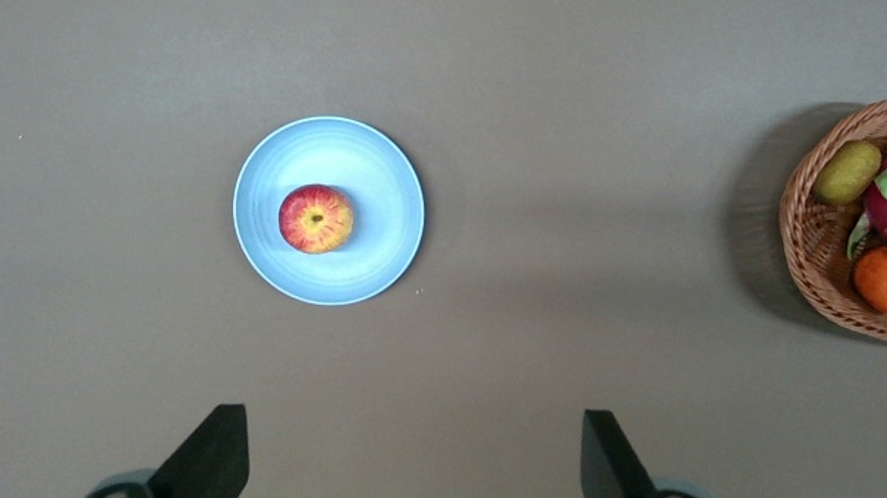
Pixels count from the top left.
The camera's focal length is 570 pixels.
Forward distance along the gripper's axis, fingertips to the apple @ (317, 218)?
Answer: Approximately 395 millimeters.
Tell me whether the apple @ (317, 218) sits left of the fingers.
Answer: Yes.
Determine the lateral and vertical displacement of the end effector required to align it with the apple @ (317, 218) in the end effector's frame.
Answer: Left by 122 millimeters, up by 36 millimeters.
